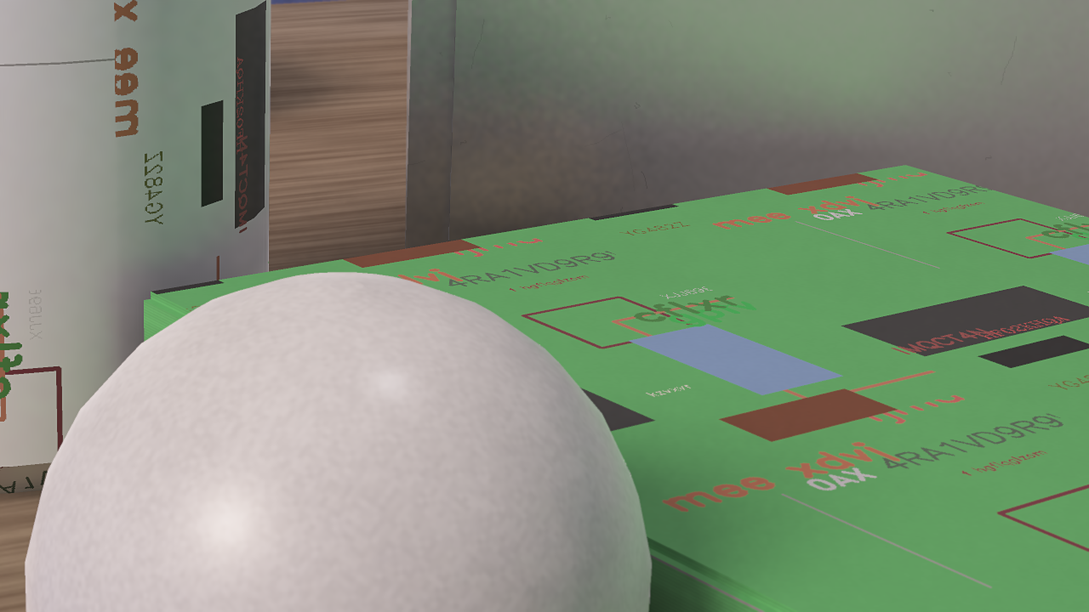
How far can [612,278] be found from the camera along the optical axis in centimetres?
31.9

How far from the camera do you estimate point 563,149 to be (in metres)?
0.400

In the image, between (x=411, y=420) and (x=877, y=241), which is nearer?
(x=411, y=420)

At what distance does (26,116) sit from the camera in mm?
296

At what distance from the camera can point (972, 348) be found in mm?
296

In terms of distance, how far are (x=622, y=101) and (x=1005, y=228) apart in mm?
75

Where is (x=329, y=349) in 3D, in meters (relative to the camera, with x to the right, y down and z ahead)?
(-0.018, 0.004, 0.204)

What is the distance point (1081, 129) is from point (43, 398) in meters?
0.186

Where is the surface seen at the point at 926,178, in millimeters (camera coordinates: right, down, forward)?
(60, -20, 380)

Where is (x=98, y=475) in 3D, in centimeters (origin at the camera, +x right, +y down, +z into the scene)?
(-3.8, 1.4, 20.4)

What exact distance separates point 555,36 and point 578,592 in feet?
0.666

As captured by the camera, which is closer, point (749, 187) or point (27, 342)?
point (27, 342)

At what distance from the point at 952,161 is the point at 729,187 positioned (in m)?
0.038

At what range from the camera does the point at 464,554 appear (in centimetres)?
19.7

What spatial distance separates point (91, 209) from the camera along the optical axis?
0.994ft

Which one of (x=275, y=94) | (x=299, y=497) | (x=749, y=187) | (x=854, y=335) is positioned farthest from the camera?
(x=275, y=94)

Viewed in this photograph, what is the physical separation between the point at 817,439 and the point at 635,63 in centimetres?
14.6

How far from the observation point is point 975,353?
0.294 m

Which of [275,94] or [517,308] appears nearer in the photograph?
[517,308]

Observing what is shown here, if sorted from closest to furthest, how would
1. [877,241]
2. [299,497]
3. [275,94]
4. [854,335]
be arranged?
[299,497]
[854,335]
[877,241]
[275,94]

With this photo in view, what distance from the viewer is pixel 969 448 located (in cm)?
26.2

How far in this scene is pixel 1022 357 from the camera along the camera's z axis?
0.962 feet
